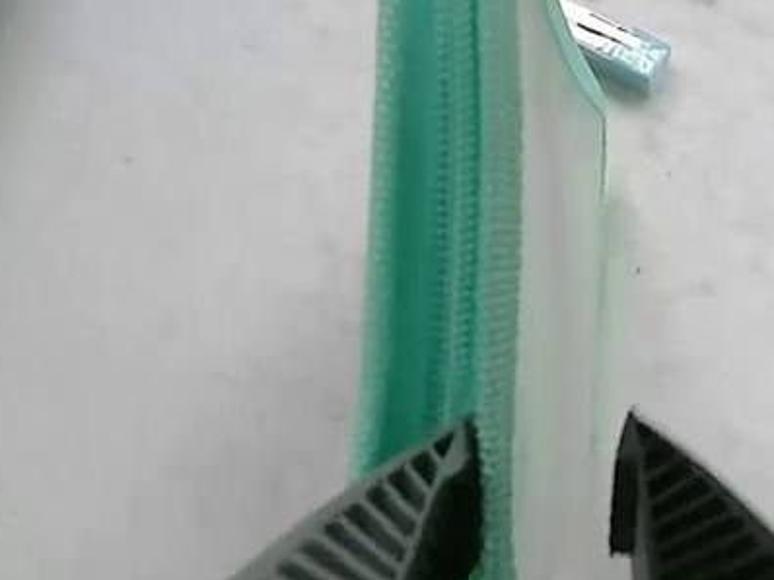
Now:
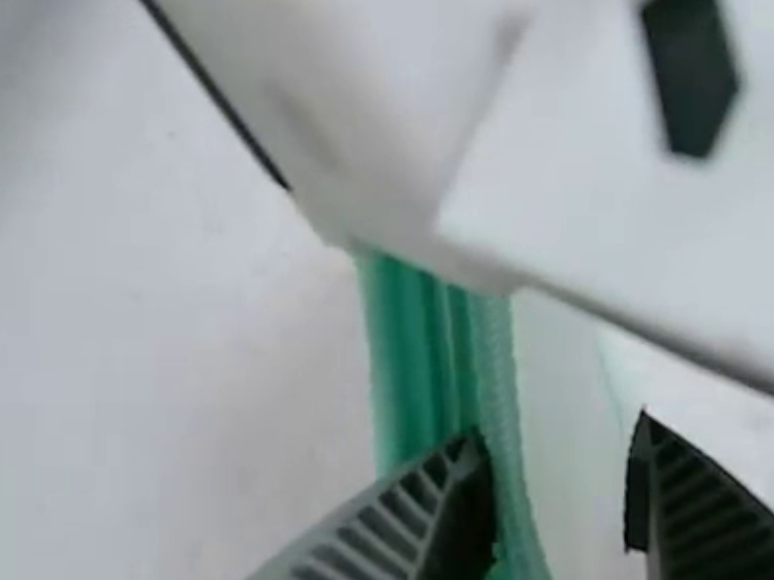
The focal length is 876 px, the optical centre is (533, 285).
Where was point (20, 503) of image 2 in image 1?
[22, 548]
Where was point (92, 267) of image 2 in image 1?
[80, 315]
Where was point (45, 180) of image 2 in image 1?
[32, 234]
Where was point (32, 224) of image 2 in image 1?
[21, 278]
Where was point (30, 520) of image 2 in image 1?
[32, 564]
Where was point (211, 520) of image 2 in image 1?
[205, 553]
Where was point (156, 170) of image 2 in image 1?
[137, 218]
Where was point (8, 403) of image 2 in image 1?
[6, 452]
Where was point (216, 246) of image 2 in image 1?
[198, 287]
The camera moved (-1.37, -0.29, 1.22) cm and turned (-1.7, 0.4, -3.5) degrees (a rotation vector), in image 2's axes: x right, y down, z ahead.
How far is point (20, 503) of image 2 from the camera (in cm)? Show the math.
In image 1: (22, 548)
Lens distortion: small
With the camera's turn undone = (22, 548) rotated by (1.7, -0.4, 3.5) degrees = (4, 489)
Parallax in x = 4 - 20 = -16 px
Pixels from centre = 4 - 533 = -529 px
Depth = (focal length * move right - pixels from centre * move ahead) / parallax = (876 * (-1.37) - (-529) * 1.22) / (-16) = (-1200.12 - (-645.38)) / (-16) = -554.74 / (-16) = 34.7 cm
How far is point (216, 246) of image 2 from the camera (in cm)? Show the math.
In image 1: (198, 287)
Lens distortion: small
With the camera's turn undone = (198, 287) rotated by (1.7, -0.4, 3.5) degrees = (192, 240)
Parallax in x = 192 - 216 = -24 px
Pixels from centre = 192 - 533 = -341 px
Depth = (focal length * move right - pixels from centre * move ahead) / parallax = (876 * (-1.37) - (-341) * 1.22) / (-24) = (-1200.12 - (-416.02)) / (-24) = -784.1 / (-24) = 32.7 cm
